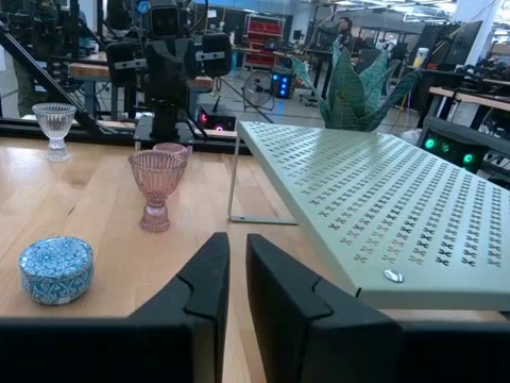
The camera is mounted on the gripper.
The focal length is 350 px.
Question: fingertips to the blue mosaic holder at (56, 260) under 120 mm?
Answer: no

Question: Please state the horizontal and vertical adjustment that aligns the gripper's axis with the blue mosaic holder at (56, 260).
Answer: 140 mm left, 102 mm down

